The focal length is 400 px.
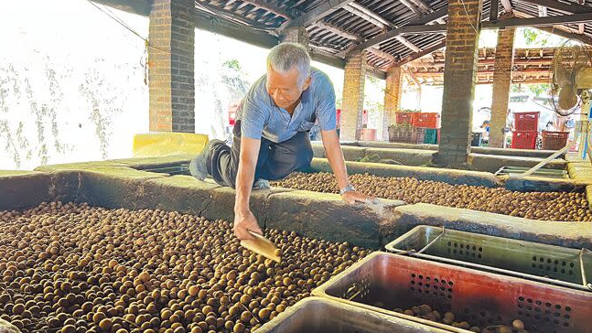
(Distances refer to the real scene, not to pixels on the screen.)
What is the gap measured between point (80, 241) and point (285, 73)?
6.06ft

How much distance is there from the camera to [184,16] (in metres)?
6.10

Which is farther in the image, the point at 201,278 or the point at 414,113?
the point at 414,113

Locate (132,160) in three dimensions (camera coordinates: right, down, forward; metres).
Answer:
(-1.84, -0.07, 4.45)

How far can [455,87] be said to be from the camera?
6189 millimetres

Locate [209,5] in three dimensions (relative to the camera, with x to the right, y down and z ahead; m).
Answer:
(-1.58, -2.94, 7.21)

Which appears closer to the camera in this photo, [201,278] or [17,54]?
[201,278]

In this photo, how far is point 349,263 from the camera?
2.33 meters

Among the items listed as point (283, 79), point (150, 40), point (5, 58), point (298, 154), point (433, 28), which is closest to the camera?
point (283, 79)

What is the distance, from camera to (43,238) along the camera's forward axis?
2.67m

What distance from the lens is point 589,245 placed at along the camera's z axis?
1.95m

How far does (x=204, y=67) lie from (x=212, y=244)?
12.5m

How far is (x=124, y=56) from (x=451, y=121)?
25.6 ft

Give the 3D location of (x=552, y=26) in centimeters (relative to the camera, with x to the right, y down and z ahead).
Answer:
(732, -398, 1128)

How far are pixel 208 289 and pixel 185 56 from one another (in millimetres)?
4958

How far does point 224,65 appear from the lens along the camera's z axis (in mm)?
14982

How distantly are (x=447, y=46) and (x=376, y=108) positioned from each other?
17.2 m

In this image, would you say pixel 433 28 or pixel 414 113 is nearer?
pixel 433 28

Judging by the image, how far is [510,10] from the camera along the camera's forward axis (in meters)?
11.4

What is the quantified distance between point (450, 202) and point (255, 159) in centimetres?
233

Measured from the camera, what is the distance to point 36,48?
25.9 ft

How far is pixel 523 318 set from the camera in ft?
5.30

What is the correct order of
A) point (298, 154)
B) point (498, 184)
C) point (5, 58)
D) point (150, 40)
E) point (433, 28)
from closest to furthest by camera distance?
point (298, 154)
point (498, 184)
point (150, 40)
point (5, 58)
point (433, 28)
